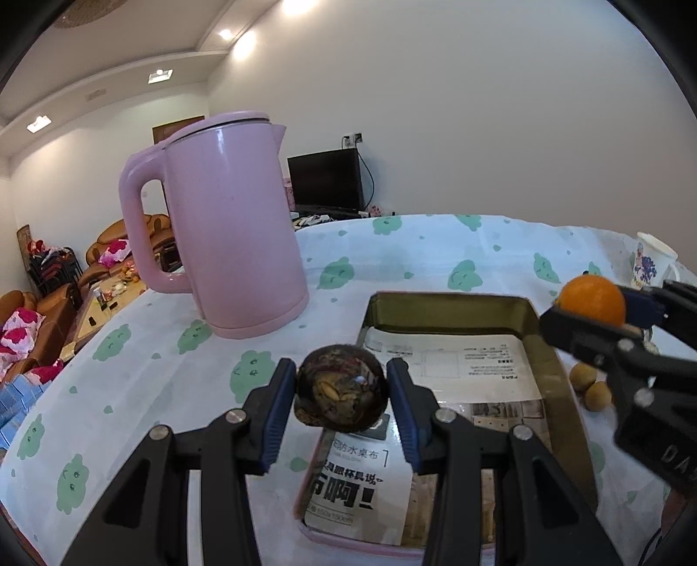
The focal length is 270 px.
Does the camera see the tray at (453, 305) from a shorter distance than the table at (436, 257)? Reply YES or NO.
YES
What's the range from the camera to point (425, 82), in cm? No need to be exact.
The depth is 107 centimeters.
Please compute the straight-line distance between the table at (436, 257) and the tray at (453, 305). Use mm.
I get 149 millimeters.
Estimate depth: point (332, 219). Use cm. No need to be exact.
Roughly 184 centimeters from the viewpoint.
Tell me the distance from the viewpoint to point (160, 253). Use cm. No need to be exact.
That's 243 centimeters.
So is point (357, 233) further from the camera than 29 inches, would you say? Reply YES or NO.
NO
